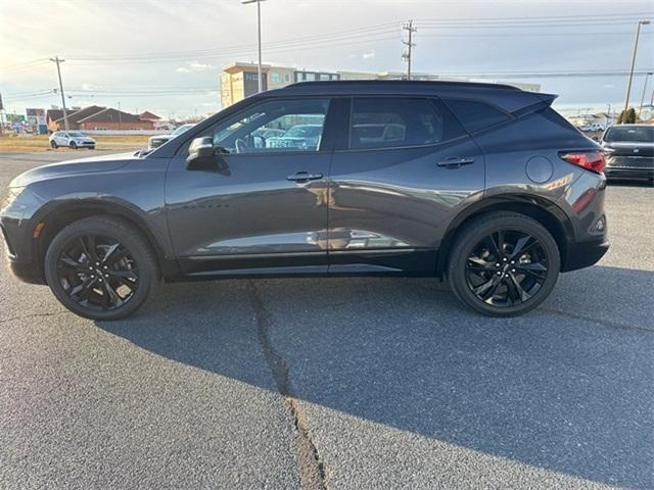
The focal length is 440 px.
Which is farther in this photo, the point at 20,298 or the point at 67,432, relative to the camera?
the point at 20,298

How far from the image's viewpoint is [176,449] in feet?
7.29

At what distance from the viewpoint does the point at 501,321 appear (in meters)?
3.63

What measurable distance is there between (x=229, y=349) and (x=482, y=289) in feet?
6.91

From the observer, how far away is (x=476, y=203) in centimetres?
351

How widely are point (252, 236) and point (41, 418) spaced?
1764 millimetres

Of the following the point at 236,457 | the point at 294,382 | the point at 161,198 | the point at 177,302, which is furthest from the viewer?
the point at 177,302

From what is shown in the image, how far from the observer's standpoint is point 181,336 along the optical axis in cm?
339

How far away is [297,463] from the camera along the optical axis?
212 cm

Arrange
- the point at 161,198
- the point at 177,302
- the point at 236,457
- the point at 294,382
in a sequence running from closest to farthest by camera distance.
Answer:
the point at 236,457
the point at 294,382
the point at 161,198
the point at 177,302

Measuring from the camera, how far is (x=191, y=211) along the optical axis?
339cm

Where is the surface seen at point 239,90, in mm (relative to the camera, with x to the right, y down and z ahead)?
(-13350, -23656, 67250)

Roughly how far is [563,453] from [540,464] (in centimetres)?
17

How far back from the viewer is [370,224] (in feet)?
11.5

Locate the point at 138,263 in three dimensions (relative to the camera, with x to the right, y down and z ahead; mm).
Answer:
(-1490, 149, 3479)

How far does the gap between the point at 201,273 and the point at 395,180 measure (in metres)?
1.72

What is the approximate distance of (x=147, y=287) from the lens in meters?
3.53

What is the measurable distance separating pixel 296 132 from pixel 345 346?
1.75 m

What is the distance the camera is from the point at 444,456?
2182mm

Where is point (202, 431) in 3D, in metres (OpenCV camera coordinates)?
(-0.67, 1.00, 2.36)

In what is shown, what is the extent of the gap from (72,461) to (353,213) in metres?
2.35

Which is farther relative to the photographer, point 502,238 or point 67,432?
point 502,238
